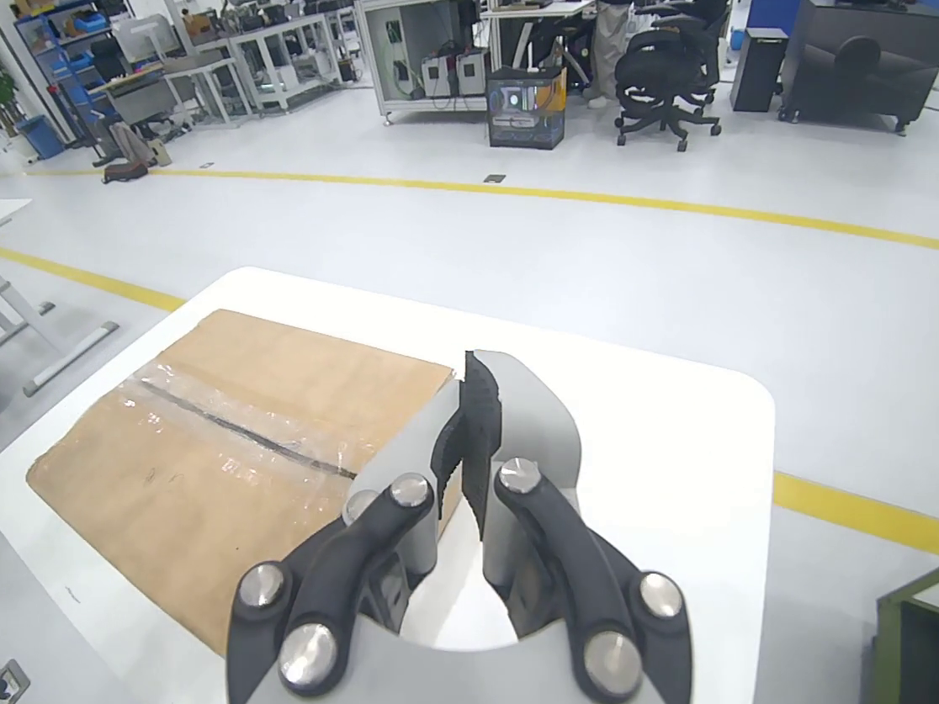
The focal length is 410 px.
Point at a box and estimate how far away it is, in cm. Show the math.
Position in the image: (527, 103)
Endpoints: (488, 108), (564, 108)
Apparent size = 564 - 488 = 76 px
Real size ≈ 51.3 cm
Depth = focal length * real size / apparent size = 410 * 51.3 / 76 = 276.8 cm
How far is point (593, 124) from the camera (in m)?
2.858
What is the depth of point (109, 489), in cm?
30.3
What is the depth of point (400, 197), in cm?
242.4
